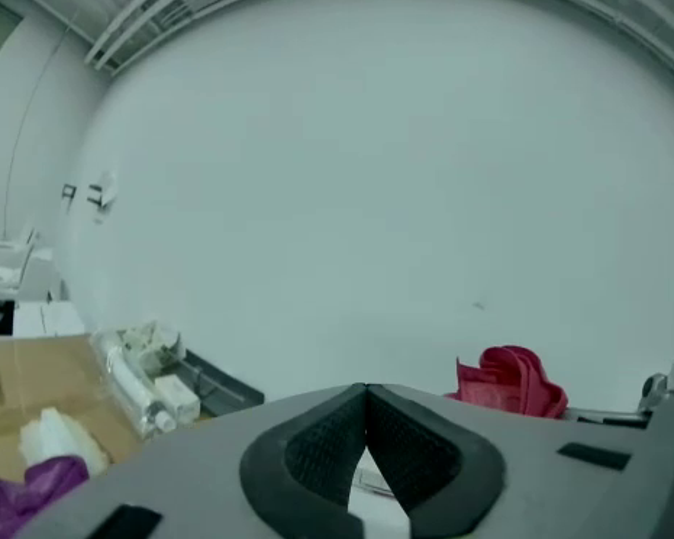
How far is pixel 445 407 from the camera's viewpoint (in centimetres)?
7.6

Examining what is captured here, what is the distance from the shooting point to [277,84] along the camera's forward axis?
63.2 centimetres

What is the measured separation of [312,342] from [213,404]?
11.80 inches

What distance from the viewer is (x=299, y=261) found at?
20.40 inches

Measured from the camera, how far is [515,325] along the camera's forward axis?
36.7 cm

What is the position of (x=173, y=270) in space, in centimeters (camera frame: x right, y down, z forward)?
(-53.4, -0.1, 63.9)

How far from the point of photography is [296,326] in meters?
0.501

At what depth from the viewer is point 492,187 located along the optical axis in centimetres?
41.3

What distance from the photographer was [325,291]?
0.492 m

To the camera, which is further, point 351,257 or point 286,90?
point 286,90

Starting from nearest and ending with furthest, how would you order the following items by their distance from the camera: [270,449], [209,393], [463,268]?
[270,449] < [463,268] < [209,393]

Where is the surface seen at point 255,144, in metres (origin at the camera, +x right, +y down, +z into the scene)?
(-0.253, -0.382, 0.611)

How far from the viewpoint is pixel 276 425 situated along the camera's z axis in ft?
0.226

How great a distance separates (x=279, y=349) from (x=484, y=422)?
50.4 cm

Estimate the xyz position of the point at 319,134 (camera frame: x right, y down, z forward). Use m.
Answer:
(-0.054, -0.372, 0.552)

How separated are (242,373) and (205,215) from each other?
18.65 inches

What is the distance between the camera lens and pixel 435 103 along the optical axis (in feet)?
1.543

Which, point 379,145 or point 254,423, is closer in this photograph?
point 254,423

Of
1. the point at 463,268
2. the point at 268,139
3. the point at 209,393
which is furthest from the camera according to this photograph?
the point at 268,139

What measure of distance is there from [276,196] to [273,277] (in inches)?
8.40

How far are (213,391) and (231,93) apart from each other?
3.376ft

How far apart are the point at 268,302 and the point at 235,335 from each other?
0.451ft
